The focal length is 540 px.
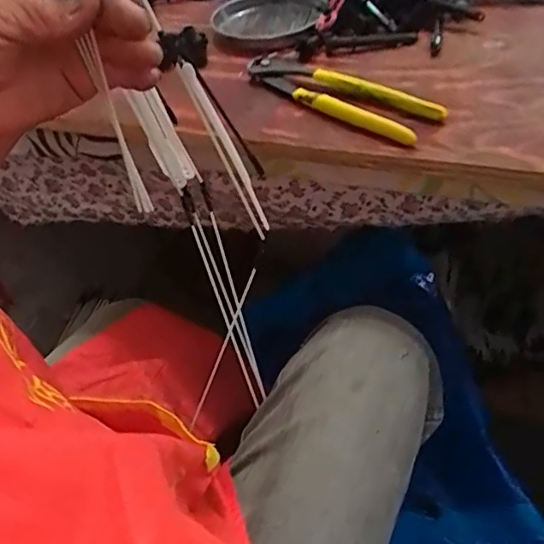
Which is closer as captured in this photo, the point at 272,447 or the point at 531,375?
the point at 272,447

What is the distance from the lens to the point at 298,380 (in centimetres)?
47.1

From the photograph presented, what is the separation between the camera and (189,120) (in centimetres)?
49.1

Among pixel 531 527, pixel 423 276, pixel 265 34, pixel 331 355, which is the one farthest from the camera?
pixel 423 276

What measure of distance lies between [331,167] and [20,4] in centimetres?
27.4

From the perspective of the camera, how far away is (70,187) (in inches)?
29.02

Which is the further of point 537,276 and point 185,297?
point 185,297

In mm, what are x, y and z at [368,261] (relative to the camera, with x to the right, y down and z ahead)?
(214, -24, 1211)

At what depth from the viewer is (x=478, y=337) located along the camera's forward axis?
3.595ft

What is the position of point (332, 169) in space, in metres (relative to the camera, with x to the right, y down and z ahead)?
(0.054, -0.091, 0.485)

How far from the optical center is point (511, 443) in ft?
3.52

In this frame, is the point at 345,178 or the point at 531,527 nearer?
the point at 345,178

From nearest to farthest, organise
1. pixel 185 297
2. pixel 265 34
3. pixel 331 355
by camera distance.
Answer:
1. pixel 331 355
2. pixel 265 34
3. pixel 185 297

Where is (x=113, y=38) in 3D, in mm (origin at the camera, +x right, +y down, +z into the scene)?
(-87, -128, 299)

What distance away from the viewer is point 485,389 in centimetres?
110.7

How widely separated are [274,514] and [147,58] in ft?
1.10

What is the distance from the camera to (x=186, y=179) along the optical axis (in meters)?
0.49

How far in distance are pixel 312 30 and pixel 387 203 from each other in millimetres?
207

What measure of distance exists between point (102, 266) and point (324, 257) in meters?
0.56

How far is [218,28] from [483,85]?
0.32 metres

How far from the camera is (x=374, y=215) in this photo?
65.8cm

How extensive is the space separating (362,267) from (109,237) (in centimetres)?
61.8

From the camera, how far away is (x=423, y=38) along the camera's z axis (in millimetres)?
558
